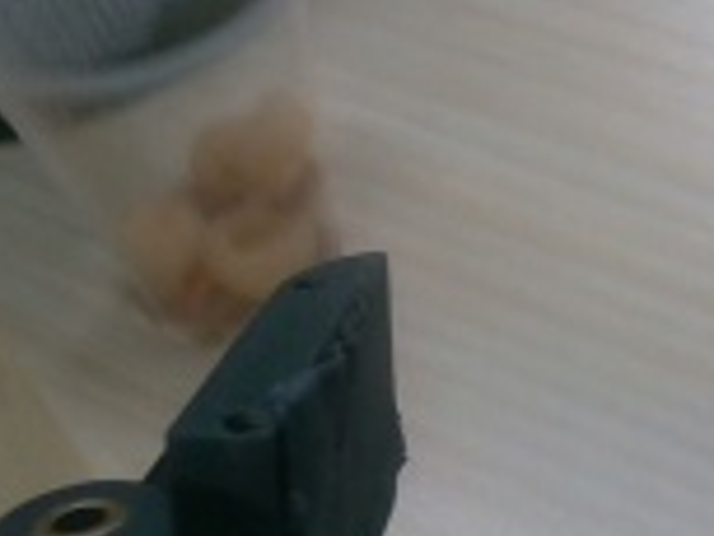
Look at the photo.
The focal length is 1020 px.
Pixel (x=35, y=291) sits 276 mm from the camera.
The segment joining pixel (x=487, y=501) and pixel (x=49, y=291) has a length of 127 mm.
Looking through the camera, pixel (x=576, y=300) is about 240 mm away.
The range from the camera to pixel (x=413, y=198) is 268 mm.
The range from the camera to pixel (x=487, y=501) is 216 mm.
